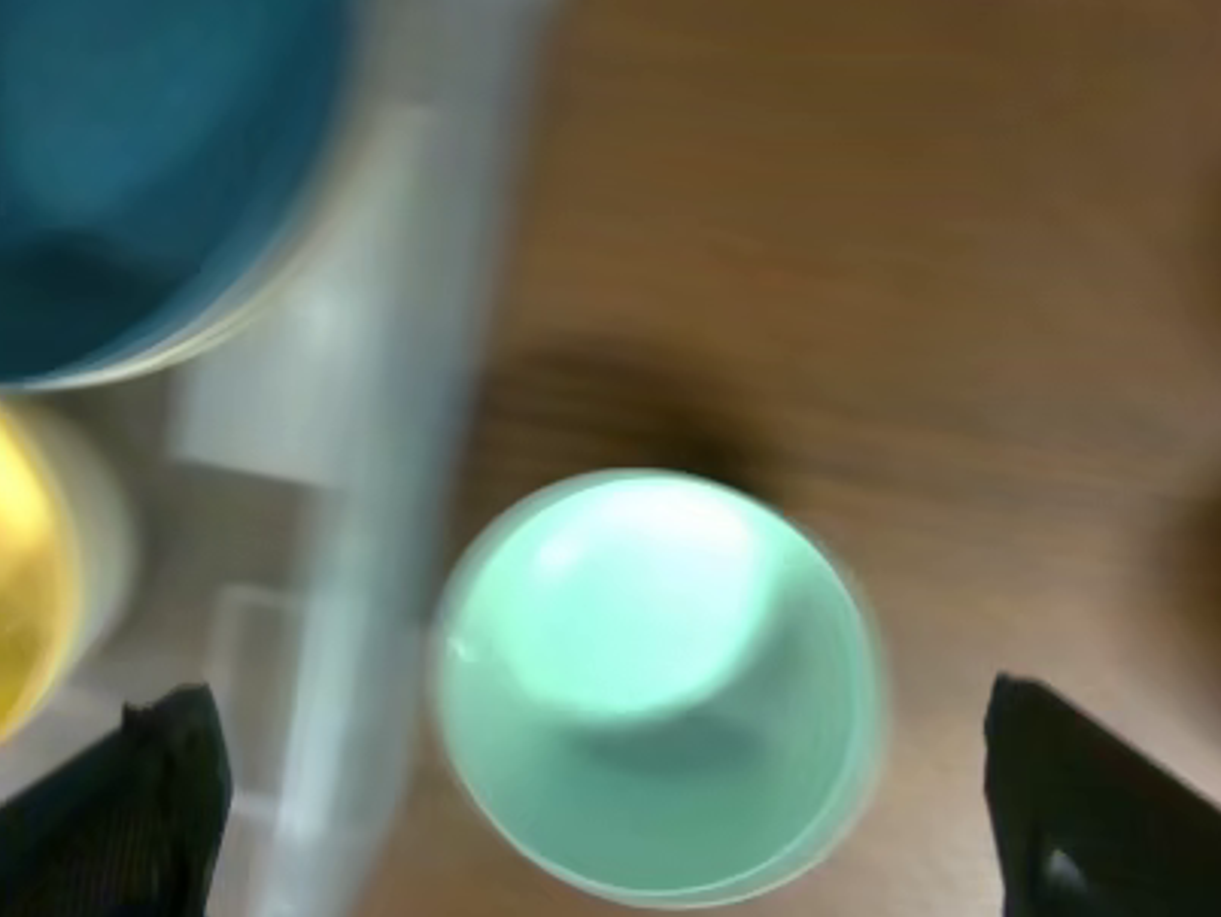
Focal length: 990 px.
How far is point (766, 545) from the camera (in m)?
0.30
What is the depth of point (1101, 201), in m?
0.29
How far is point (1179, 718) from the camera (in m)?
0.29
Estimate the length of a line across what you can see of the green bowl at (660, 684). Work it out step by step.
True size: about 12.6 cm
Edges: (438, 689), (882, 689)
Apparent size = 882 - 438 = 444 px
